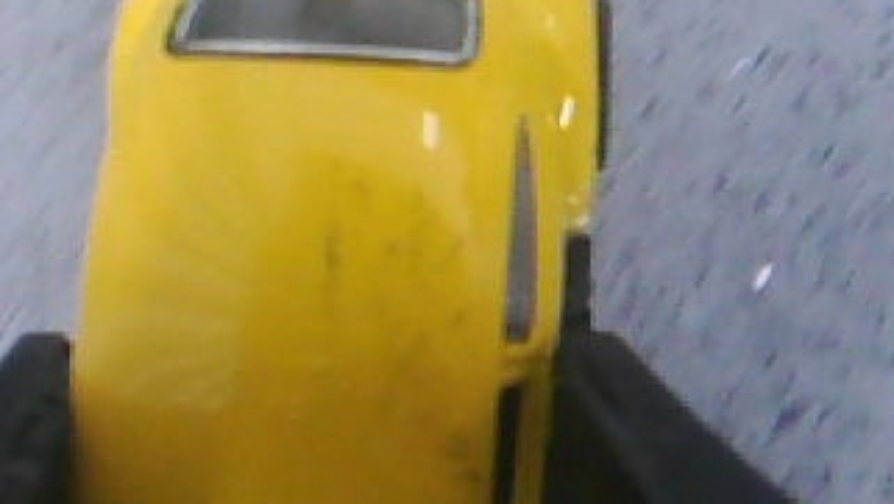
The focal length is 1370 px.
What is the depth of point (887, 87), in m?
0.239
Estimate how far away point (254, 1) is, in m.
0.113
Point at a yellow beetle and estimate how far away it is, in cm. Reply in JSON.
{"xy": [357, 71], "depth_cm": 10.6}
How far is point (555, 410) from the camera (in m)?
0.105
